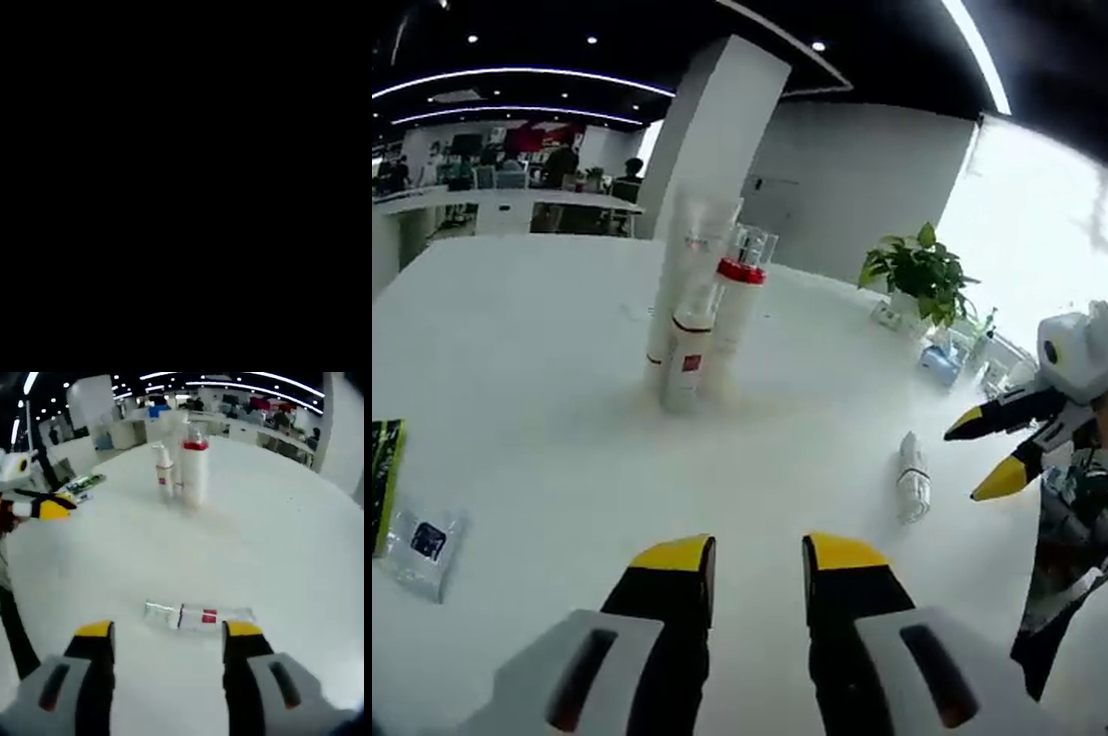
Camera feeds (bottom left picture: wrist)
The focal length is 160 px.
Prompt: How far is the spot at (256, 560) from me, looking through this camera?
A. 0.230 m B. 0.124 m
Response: A

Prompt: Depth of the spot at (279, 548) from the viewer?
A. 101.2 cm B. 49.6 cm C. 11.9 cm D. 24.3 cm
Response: D

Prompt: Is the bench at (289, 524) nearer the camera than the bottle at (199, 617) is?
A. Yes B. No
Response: B

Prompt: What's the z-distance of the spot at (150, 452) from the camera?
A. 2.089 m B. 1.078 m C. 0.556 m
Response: C

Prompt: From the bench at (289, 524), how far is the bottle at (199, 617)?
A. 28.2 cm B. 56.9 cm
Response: A

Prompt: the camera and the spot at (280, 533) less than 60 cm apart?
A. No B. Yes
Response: B

